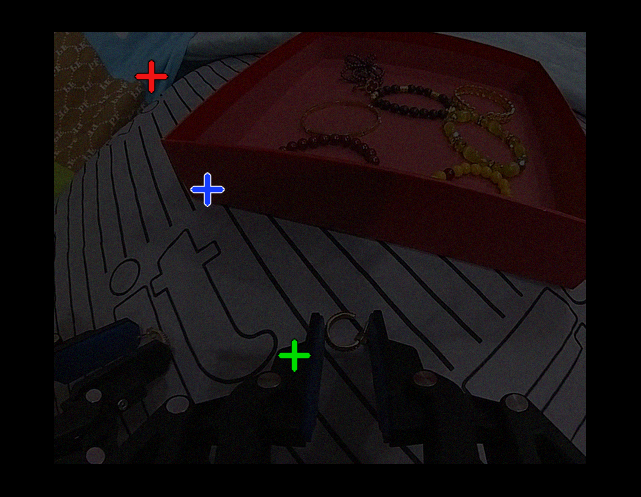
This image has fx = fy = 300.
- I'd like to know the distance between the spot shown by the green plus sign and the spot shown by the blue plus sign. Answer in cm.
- ~11.7 cm
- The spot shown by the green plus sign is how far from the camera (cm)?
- ~9.5 cm
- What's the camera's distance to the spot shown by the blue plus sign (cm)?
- ~16.8 cm
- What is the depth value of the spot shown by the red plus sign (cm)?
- ~30.9 cm
